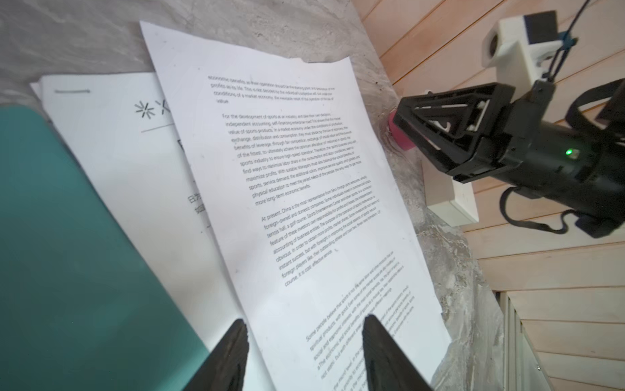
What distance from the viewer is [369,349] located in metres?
0.082

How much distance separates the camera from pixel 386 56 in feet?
1.482

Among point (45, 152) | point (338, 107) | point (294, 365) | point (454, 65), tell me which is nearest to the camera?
point (45, 152)

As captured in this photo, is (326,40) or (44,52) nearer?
(44,52)

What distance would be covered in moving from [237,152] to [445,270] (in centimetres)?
32.4

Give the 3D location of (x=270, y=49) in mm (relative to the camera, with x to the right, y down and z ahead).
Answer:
(-41, -130, 218)

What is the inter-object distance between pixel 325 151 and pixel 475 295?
353 millimetres

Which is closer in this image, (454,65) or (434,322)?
(434,322)

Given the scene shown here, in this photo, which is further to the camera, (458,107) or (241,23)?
(458,107)

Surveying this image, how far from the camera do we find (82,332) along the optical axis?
89mm

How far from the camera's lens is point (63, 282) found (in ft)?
0.293

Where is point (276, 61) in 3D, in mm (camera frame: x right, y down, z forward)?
(-35, -120, 219)

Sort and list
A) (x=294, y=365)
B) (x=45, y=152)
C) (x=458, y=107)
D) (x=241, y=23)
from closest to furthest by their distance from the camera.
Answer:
(x=45, y=152)
(x=294, y=365)
(x=241, y=23)
(x=458, y=107)

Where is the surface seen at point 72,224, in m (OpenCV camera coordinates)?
(-0.106, 0.012, 0.096)

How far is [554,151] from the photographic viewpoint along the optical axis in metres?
0.194

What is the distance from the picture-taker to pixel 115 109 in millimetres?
120

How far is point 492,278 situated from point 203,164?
604 millimetres

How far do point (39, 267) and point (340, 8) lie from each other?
419 millimetres

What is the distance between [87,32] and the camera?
123 millimetres

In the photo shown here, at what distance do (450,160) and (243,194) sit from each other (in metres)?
0.217

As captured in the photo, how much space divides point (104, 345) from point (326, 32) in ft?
1.145

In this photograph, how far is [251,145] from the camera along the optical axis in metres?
0.172

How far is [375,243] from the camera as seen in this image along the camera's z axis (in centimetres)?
23.8
